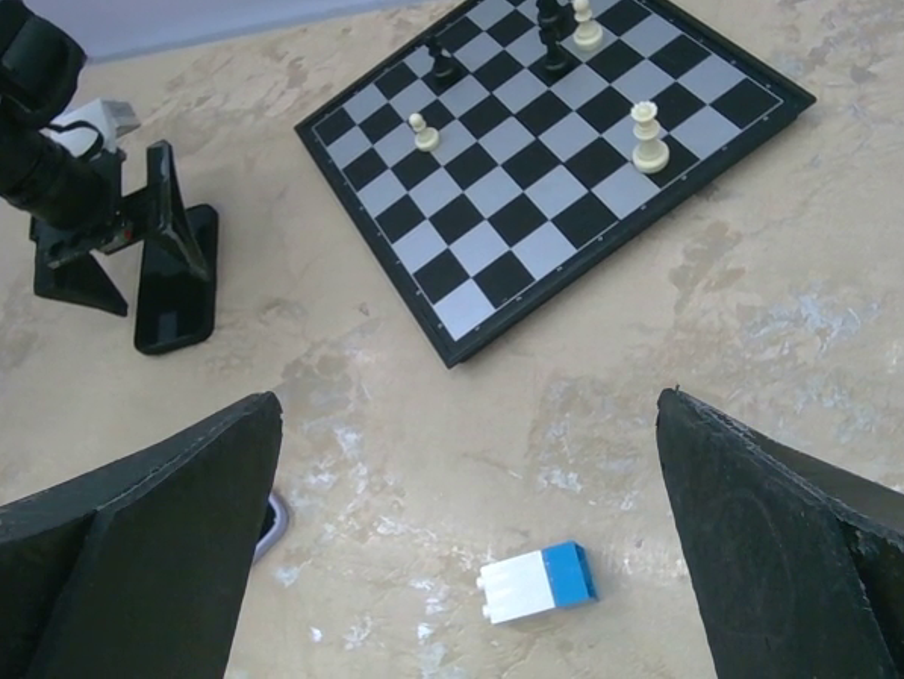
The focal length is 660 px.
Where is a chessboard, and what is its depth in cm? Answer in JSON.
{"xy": [495, 215], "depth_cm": 49.7}
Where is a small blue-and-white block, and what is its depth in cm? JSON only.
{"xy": [530, 584], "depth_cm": 36.7}
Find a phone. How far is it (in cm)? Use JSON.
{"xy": [174, 299], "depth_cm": 59.3}
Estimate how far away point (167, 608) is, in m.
0.094
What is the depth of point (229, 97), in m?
0.717
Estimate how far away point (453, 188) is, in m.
0.524
